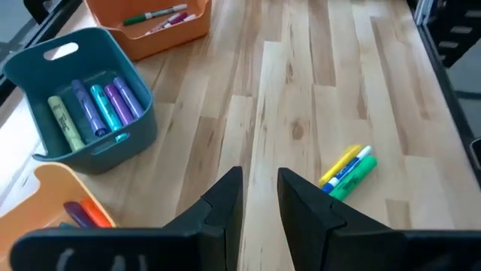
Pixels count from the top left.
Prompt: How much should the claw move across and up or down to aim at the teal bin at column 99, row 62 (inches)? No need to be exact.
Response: 10 inches to the left and 1 inch up.

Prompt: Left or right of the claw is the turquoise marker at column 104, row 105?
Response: Left.

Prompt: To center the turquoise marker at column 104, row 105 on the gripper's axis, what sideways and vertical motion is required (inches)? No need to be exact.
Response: It's 9 inches to the left and 1 inch down in the gripper's frame.

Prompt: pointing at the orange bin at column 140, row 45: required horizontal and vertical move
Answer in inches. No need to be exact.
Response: 7 inches to the left and 2 inches up.

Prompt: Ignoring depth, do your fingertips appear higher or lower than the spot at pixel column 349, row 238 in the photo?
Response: In the photo, the fingertips appear higher than the spot at pixel column 349, row 238.

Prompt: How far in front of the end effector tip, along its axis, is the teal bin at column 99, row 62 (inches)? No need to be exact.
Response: About 13 inches.

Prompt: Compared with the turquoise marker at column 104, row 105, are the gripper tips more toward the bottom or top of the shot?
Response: The gripper tips are closer to the bottom edge than the turquoise marker at column 104, row 105.

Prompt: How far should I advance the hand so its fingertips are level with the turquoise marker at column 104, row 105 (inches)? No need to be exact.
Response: About 10 inches.

